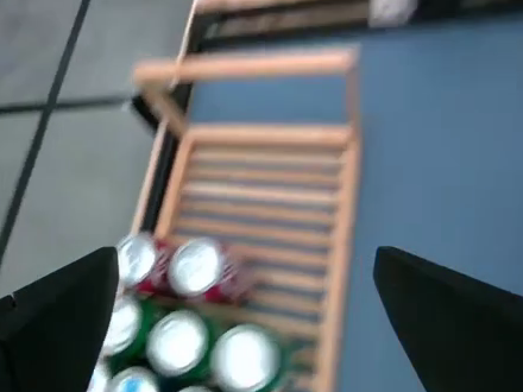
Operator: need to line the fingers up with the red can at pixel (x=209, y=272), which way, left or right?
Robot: left
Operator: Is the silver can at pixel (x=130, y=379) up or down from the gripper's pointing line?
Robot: down
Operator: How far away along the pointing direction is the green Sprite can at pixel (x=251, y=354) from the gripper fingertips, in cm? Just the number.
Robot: 16.4
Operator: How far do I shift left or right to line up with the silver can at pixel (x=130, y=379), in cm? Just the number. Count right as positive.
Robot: -8.4
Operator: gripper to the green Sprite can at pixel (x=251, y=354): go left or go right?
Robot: right
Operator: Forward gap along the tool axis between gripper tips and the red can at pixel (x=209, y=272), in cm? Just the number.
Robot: 22.9
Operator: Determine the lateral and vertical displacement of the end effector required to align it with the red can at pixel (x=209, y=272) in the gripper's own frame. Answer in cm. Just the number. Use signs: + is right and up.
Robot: (-1.3, -14.0)
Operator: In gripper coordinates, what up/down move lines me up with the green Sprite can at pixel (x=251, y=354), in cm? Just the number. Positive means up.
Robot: -18.1
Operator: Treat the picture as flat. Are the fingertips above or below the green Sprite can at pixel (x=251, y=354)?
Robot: above
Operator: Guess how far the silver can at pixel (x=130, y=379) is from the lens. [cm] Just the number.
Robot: 34.6
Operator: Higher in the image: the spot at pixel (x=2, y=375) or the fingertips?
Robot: the fingertips
